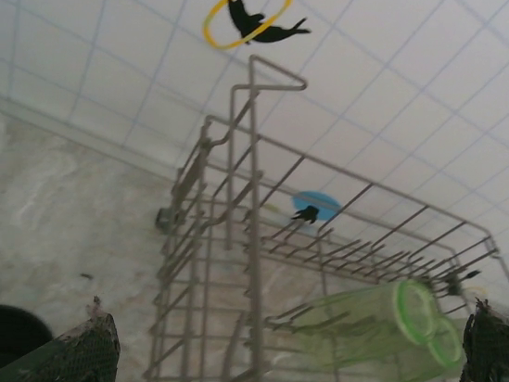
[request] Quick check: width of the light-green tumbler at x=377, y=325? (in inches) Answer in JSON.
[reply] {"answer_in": 2.7}
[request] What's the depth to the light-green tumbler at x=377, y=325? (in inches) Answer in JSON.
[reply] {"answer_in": 13.5}
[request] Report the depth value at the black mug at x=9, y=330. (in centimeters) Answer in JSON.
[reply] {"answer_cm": 26.5}
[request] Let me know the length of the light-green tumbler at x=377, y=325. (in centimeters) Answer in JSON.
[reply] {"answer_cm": 16.2}
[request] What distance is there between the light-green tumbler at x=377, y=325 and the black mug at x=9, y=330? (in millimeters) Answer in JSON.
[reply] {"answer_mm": 301}
